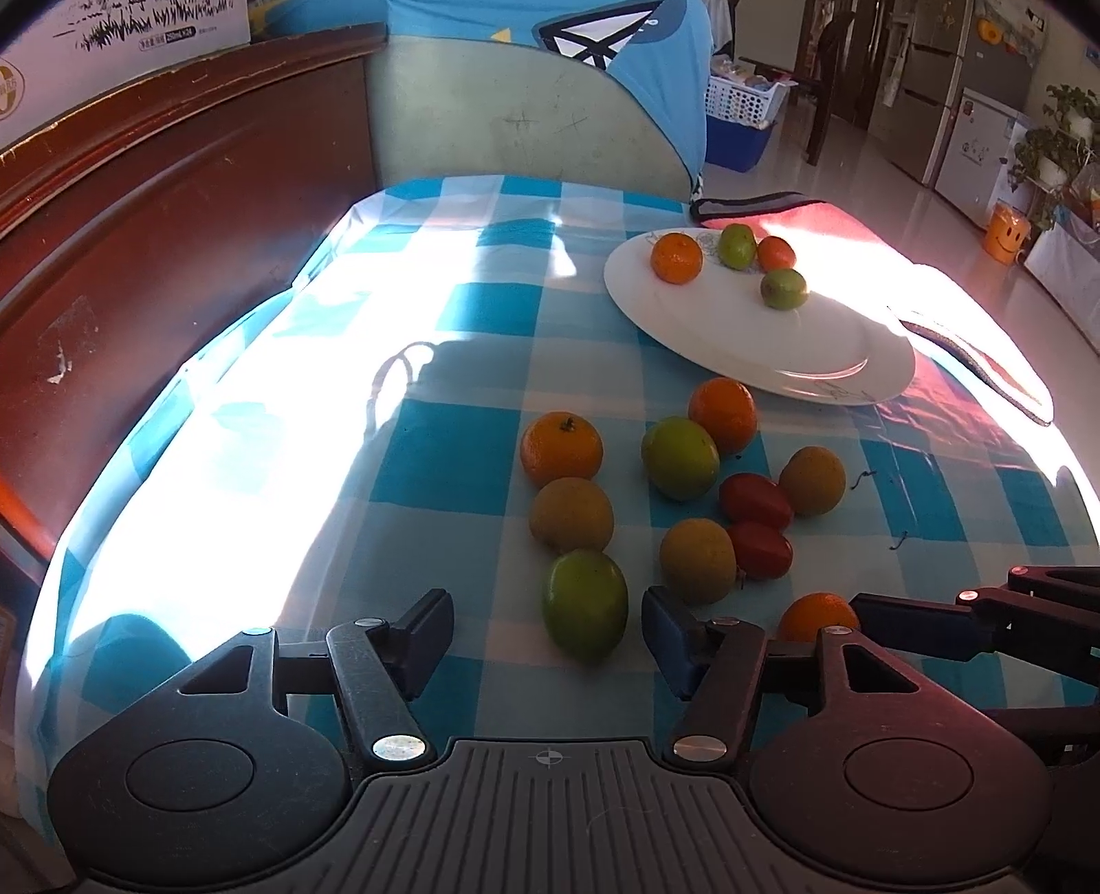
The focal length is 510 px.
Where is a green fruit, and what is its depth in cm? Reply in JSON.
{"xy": [586, 606], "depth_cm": 14.8}
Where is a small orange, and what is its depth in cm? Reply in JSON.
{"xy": [559, 445], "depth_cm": 18.7}
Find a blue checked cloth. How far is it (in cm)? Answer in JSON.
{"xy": [326, 467], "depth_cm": 20.6}
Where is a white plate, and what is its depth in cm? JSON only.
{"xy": [842, 349], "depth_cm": 26.7}
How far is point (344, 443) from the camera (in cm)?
21.5
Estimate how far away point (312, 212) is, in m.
0.33
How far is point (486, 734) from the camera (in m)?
0.14
